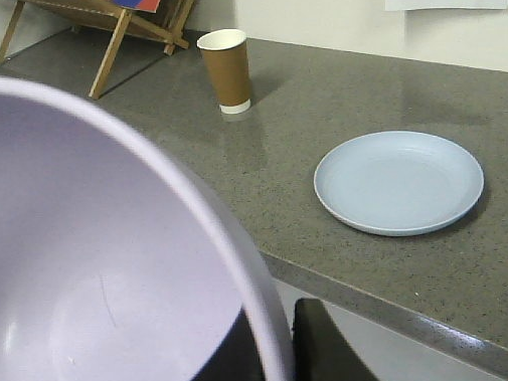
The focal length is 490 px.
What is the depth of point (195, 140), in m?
0.882
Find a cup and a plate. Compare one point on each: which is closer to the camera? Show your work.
Cup: pixel (222, 46), depth ≈ 91.9 cm
Plate: pixel (383, 182), depth ≈ 71.0 cm
Depths: 71.0 < 91.9
Answer: plate
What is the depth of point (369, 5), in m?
1.007
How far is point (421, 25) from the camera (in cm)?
97.1
